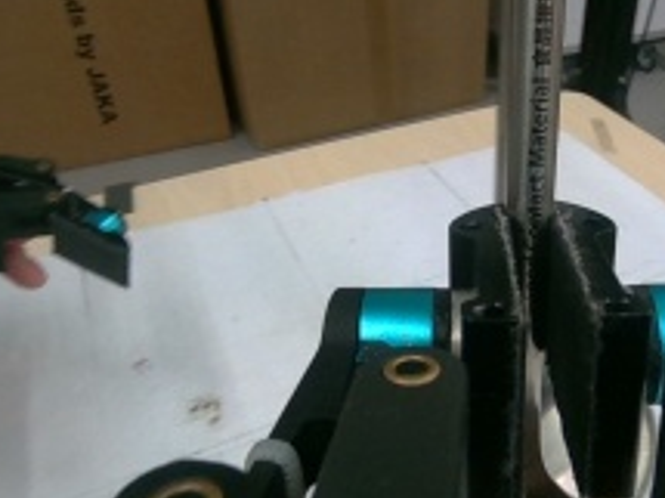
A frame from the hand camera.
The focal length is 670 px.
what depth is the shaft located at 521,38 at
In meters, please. roughly 0.089 m
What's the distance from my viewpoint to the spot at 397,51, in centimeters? roughly 186.0 cm
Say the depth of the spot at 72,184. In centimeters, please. roughly 179.7 cm
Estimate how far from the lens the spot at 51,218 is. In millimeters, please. roughly 310 mm
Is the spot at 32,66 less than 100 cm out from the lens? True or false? false
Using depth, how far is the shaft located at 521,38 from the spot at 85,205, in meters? roughly 0.261 m
